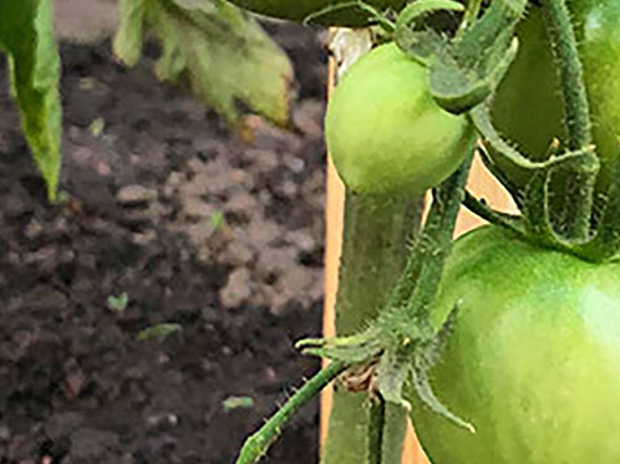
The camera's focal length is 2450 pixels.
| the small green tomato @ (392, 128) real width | 2.0 cm |
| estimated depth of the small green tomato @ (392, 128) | 33.8 cm |
